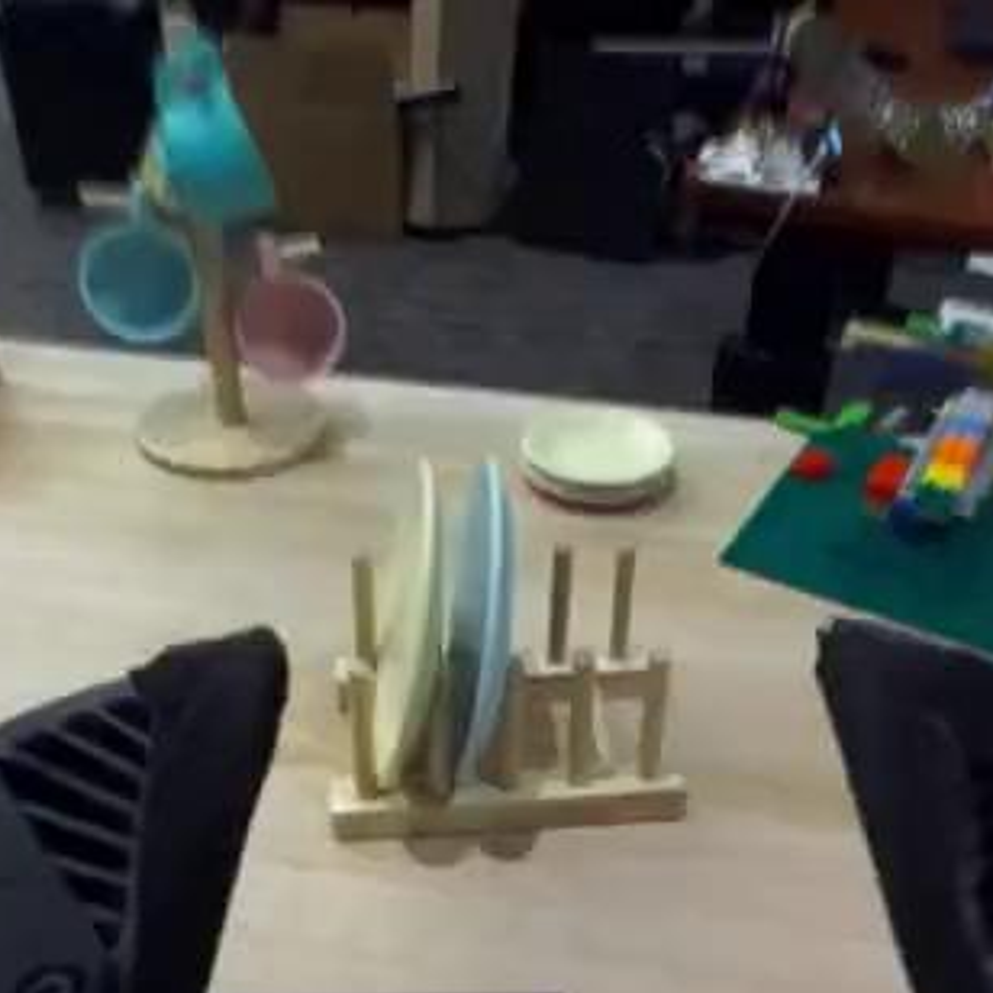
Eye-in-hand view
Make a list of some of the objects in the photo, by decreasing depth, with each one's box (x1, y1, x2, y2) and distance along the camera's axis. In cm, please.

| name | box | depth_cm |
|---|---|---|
| wooden mug tree | [139, 148, 329, 477] | 63.5 |
| pink mug | [232, 235, 348, 384] | 60.2 |
| teal mug | [77, 190, 200, 345] | 56.9 |
| teal mug | [155, 32, 277, 226] | 51.1 |
| cream plate | [374, 458, 445, 787] | 38.6 |
| light blue plate | [448, 458, 516, 783] | 37.6 |

